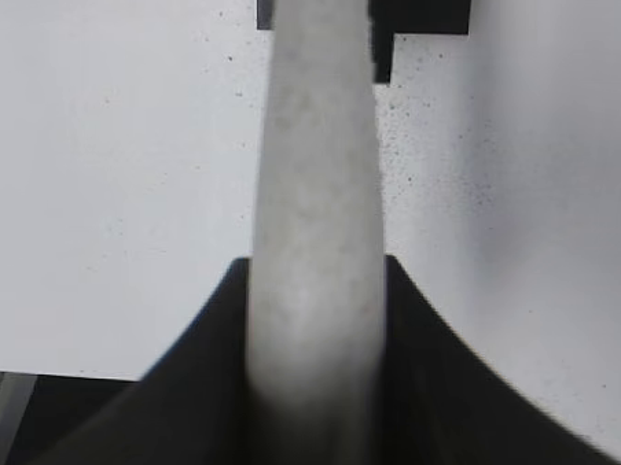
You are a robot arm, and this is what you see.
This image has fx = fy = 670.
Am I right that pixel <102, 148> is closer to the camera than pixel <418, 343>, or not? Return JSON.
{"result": false}

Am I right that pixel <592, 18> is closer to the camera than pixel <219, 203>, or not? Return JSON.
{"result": true}

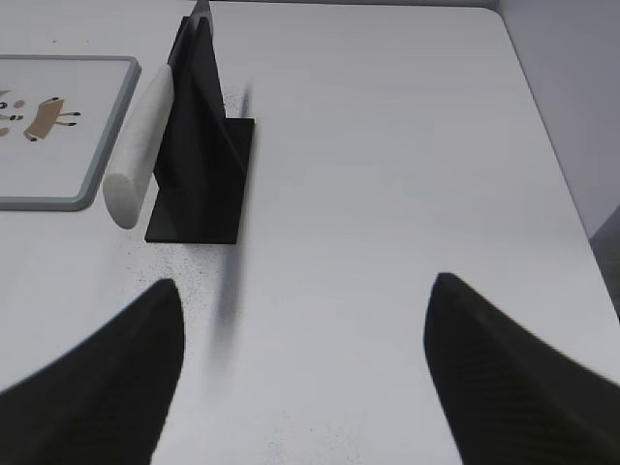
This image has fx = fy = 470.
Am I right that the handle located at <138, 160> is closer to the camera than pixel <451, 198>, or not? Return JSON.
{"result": true}

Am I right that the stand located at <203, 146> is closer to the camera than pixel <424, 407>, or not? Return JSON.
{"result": false}

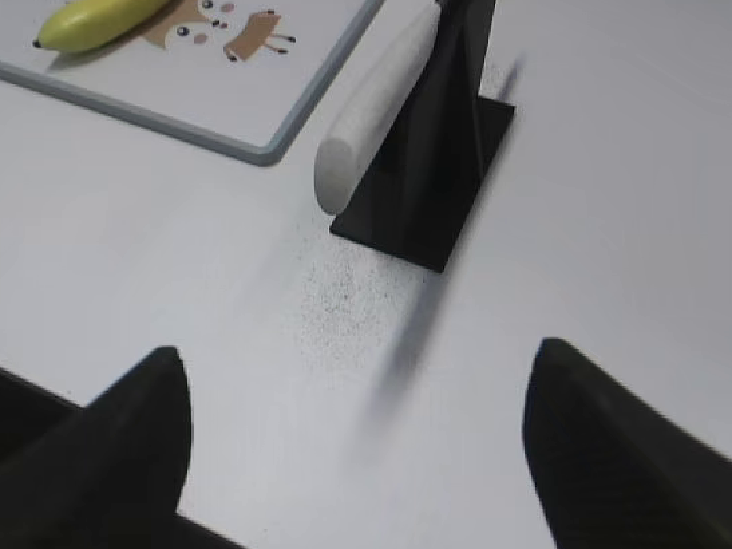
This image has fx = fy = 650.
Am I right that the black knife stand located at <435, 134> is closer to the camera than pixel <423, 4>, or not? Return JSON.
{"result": true}

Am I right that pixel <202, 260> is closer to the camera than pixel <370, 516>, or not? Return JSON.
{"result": false}

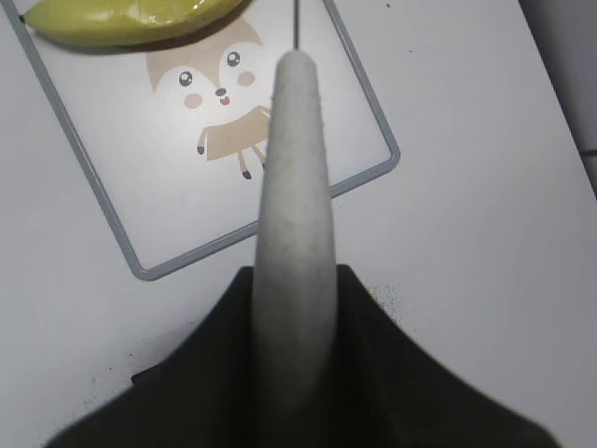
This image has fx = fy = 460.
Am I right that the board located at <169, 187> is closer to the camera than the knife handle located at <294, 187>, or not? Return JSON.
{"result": false}

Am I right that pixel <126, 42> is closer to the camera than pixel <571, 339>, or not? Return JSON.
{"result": true}

